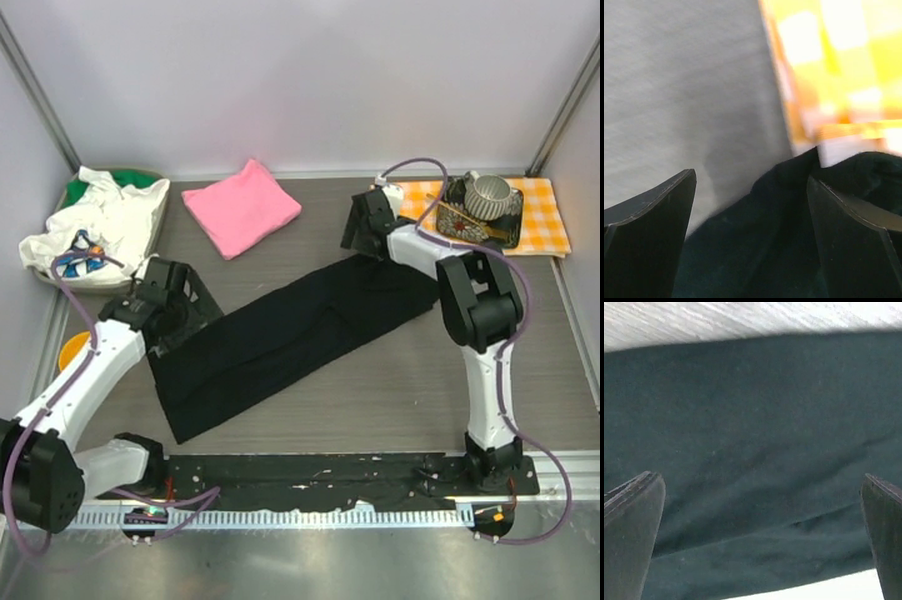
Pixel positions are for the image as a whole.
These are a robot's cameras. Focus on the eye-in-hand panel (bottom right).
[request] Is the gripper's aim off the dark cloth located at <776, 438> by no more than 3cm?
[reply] No
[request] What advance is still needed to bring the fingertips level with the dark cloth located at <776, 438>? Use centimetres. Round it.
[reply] 8cm
